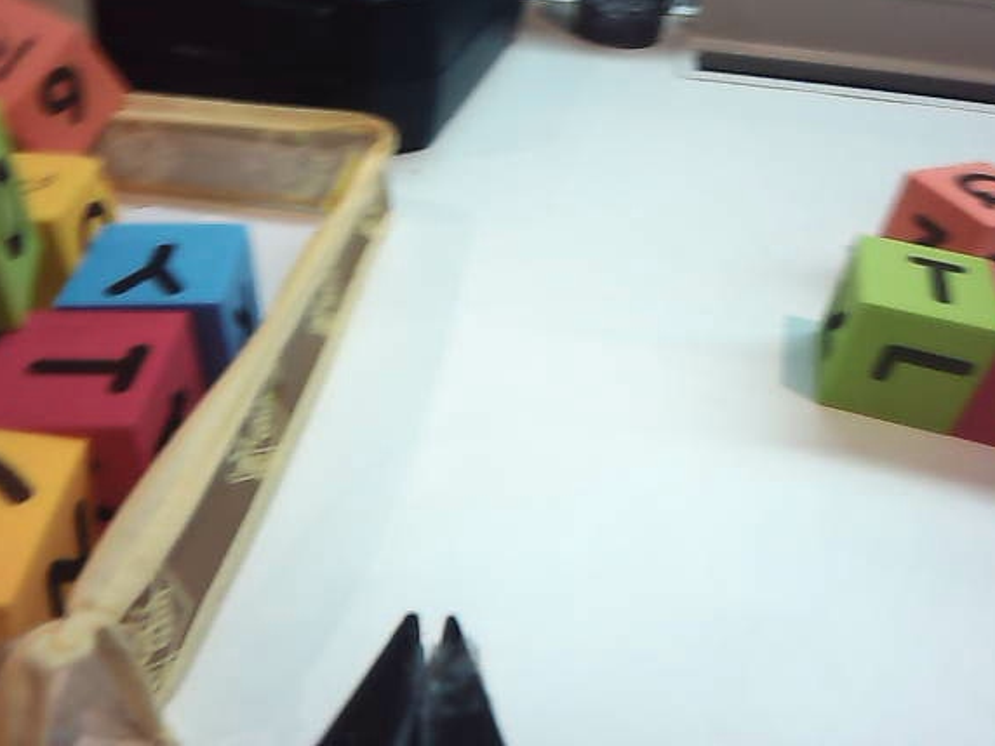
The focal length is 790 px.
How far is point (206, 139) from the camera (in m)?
0.380
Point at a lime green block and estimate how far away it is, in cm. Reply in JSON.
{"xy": [917, 324], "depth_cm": 27.9}
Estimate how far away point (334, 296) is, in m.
0.318
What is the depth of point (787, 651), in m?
0.226
